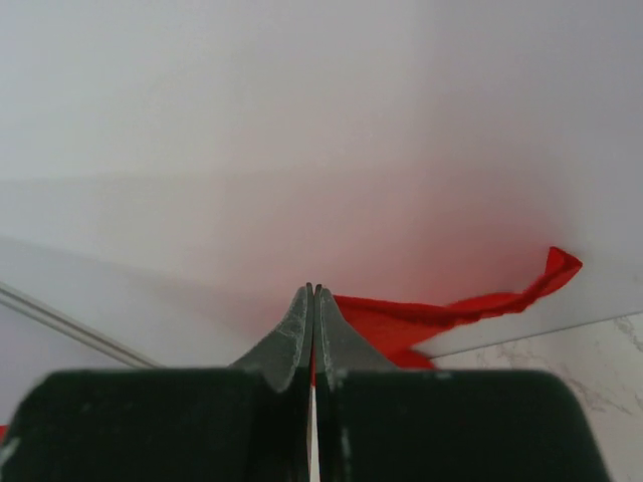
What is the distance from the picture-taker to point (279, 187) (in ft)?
1.592

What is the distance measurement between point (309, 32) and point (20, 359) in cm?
87.3

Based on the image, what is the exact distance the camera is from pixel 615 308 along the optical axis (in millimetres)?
543

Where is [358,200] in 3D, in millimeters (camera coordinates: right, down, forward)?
(47, -51, 479)

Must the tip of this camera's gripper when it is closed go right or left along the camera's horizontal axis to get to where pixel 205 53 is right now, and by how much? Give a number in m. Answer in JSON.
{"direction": "left", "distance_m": 0.108}

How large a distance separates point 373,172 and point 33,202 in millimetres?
513

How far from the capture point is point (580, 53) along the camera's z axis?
12.59 inches

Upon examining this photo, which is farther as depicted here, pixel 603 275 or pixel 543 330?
pixel 543 330

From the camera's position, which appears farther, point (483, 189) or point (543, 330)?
point (543, 330)

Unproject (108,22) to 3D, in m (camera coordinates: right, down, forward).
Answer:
(-0.200, -0.207, 0.367)

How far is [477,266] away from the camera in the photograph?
52.8cm

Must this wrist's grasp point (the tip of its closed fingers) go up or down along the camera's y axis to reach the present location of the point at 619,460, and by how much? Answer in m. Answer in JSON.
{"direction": "down", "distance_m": 0.240}

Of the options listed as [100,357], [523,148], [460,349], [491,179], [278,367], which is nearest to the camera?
[278,367]

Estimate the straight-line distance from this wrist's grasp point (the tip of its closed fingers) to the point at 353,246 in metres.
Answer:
0.395

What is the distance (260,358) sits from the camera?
0.270 feet

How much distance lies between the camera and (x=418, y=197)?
18.07 inches

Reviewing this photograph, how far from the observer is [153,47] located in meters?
0.379

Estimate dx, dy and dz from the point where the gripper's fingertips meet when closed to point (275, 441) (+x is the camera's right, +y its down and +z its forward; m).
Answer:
(-0.004, 0.005, -0.098)

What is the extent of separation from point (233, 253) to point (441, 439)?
1.917ft

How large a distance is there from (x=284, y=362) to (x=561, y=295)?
57.8 cm

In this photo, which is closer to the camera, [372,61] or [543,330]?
[372,61]

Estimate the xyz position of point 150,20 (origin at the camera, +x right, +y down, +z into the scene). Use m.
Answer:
(-0.157, -0.205, 0.360)

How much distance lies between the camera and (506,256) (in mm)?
505

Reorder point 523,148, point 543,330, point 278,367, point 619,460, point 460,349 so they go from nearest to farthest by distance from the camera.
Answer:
point 278,367
point 523,148
point 619,460
point 543,330
point 460,349

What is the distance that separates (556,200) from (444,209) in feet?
0.388

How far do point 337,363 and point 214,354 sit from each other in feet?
2.872

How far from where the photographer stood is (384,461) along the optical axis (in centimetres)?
2.9
